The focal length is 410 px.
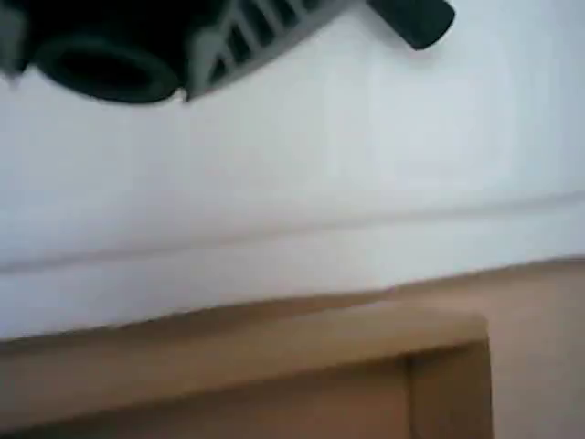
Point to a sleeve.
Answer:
(110, 69)

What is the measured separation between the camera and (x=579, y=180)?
21.5 cm
